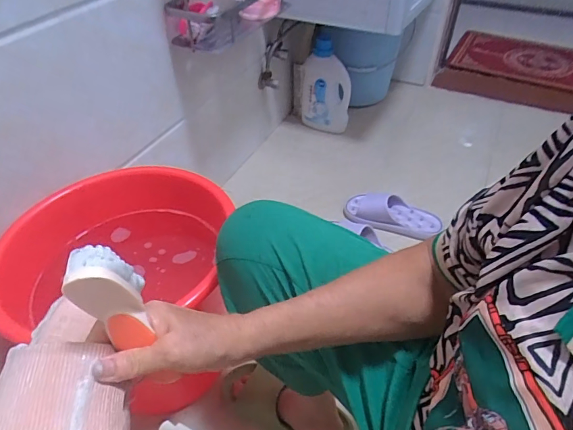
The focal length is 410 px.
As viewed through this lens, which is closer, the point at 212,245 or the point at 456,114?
the point at 212,245

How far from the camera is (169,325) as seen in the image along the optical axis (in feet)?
1.045

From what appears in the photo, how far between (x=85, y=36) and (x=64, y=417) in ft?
2.054

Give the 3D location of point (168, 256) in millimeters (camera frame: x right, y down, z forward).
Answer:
(-205, 72, 710)

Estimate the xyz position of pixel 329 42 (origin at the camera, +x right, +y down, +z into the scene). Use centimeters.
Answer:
(13.6, -54.5, 128.9)

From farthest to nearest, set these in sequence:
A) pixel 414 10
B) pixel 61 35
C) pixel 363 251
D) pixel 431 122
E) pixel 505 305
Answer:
1. pixel 431 122
2. pixel 414 10
3. pixel 61 35
4. pixel 363 251
5. pixel 505 305

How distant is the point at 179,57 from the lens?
88.9 centimetres

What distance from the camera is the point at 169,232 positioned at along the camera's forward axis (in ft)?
2.535

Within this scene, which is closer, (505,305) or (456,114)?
(505,305)

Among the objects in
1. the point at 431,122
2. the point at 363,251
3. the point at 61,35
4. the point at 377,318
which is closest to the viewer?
the point at 377,318

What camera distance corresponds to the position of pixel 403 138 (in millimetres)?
1483

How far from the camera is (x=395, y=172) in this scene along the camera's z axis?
54.44 inches

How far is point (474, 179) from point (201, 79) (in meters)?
0.965

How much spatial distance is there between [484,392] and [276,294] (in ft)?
0.785

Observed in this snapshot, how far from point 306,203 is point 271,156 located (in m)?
0.194

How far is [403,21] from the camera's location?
1.062 meters

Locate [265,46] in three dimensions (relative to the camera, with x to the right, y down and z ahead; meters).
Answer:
(-0.063, -0.495, 1.203)

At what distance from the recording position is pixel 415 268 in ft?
1.274

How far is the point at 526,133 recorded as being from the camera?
4.802 ft

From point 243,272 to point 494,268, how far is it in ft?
0.889

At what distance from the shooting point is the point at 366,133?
147.7 cm

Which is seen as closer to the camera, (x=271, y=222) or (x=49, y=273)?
(x=271, y=222)

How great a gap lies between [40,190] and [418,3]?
40.10 inches
